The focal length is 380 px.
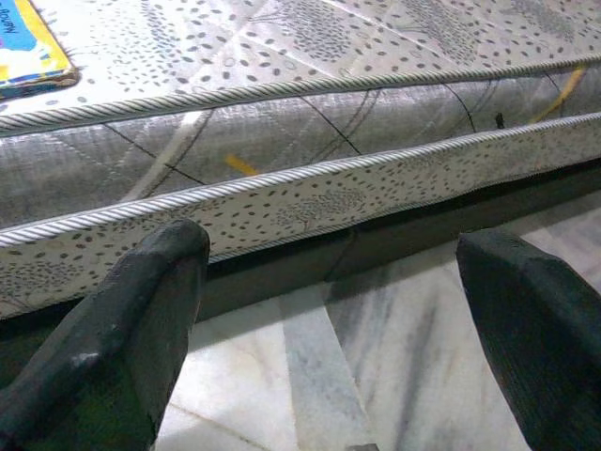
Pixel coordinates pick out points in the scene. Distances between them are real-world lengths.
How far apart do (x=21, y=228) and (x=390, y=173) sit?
12.62 inches

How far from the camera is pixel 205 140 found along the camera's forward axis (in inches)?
10.96

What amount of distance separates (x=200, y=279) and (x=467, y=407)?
70.8 cm

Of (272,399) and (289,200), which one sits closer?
(289,200)

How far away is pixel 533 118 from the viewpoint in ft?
1.459

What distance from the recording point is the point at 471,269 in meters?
0.093

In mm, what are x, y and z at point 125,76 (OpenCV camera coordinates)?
(-125, -103, 271)

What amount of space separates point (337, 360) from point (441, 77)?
467mm

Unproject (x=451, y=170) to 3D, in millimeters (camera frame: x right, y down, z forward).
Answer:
(182, -61, 461)

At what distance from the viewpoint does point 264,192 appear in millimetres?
337

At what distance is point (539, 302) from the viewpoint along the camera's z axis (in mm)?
67

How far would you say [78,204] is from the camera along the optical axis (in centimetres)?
26.6

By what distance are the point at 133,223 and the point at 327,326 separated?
443 mm

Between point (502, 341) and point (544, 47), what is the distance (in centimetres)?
46.8

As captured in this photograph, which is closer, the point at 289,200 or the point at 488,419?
the point at 289,200

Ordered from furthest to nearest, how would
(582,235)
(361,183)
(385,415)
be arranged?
(582,235) → (385,415) → (361,183)

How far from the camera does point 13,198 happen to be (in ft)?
0.800

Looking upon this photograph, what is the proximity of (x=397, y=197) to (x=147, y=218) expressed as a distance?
29.6 centimetres

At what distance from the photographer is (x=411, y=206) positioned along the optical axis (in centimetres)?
52.7

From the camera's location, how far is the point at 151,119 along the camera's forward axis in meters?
0.260

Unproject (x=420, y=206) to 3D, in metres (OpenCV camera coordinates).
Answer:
(0.171, -0.021, 0.546)

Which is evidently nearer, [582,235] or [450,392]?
[450,392]

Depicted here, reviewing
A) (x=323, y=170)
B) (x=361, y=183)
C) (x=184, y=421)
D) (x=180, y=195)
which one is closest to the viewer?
(x=180, y=195)
